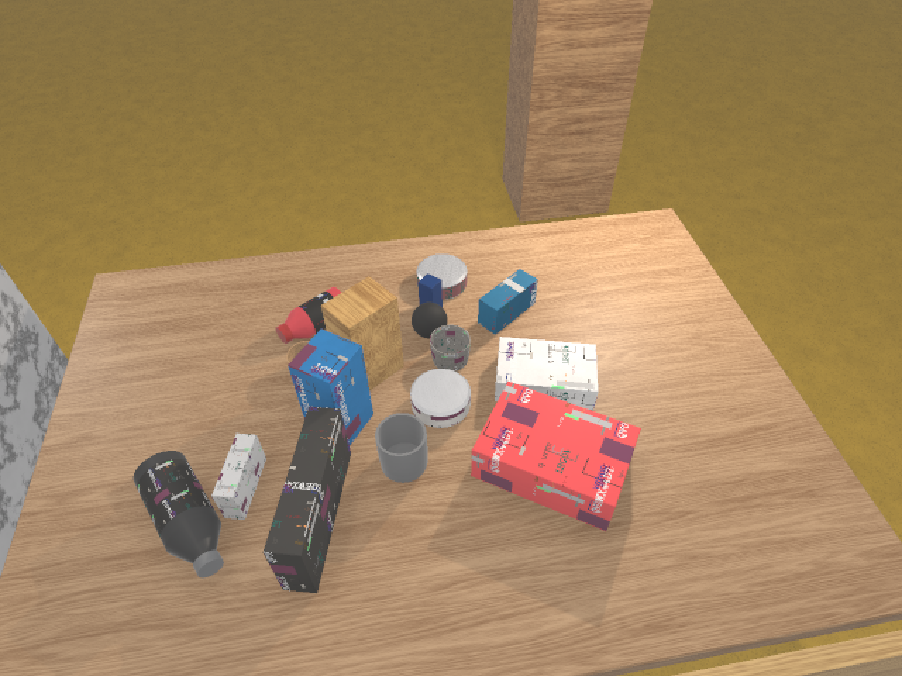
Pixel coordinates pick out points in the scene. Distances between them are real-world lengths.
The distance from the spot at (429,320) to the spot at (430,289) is 58mm.
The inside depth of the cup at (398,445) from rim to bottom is 63mm.
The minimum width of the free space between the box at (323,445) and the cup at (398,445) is 41mm.
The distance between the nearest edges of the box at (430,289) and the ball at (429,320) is 8mm.
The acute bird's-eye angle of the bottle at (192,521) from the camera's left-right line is 53°.
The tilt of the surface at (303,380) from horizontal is 89°.
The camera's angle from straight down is 43°.
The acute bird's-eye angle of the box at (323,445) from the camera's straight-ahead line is 6°.
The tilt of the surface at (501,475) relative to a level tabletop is 90°.
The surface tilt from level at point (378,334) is 90°.
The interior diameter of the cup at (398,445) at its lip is 58mm.
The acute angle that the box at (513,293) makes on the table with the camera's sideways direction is 46°.
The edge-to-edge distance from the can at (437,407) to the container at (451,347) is 17mm.
